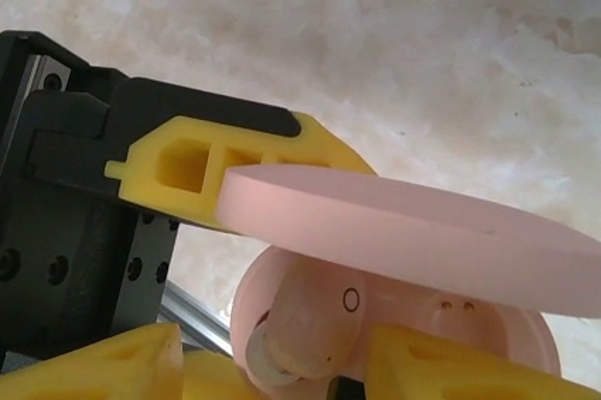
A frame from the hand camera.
Rotating the image by a half turn, which half holds the lid, right or left?
[1] left
[2] right
1
Suppose the lid gets nudged to the right in the picture; would it end up more centred?
[1] yes
[2] no
2
